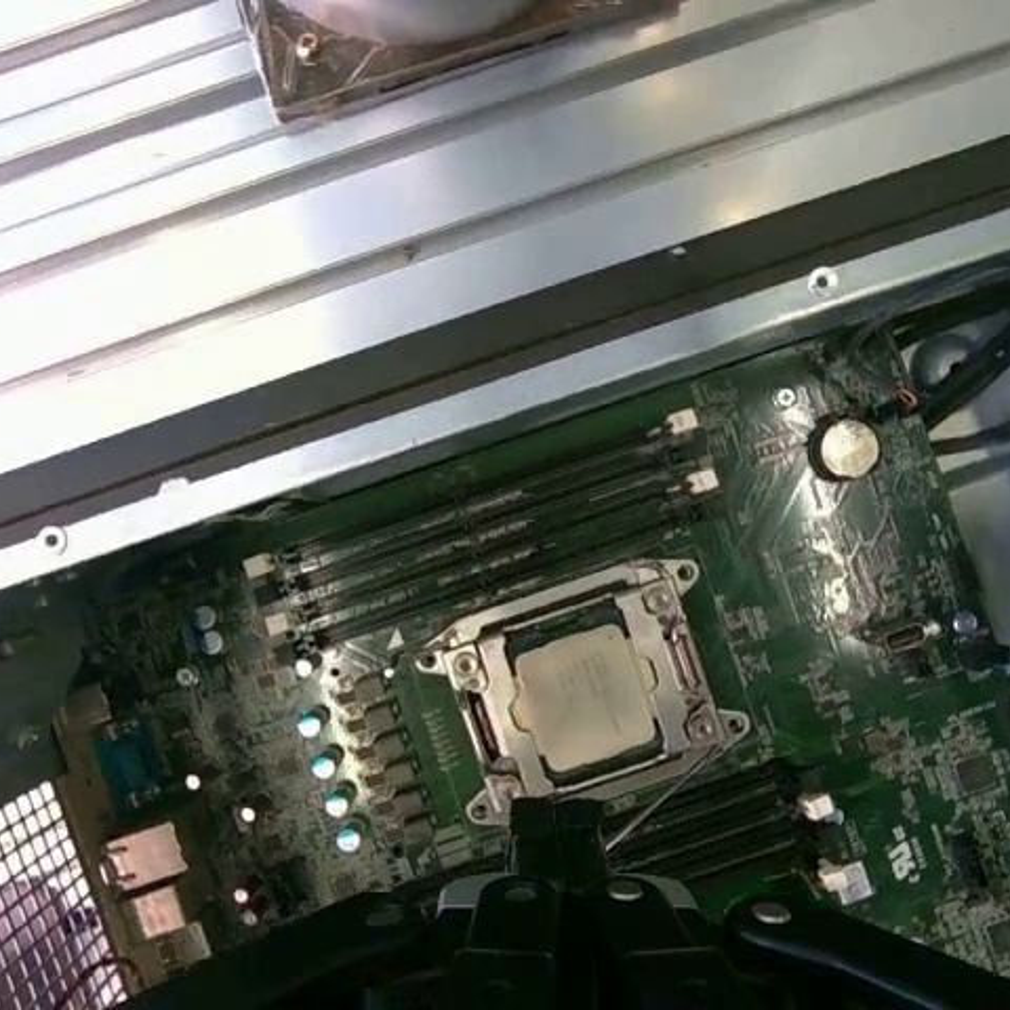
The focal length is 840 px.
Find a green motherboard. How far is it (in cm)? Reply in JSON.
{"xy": [297, 716], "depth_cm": 28.8}
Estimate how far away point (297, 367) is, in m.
0.317
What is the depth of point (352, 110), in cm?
31.4
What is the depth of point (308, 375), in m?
0.140
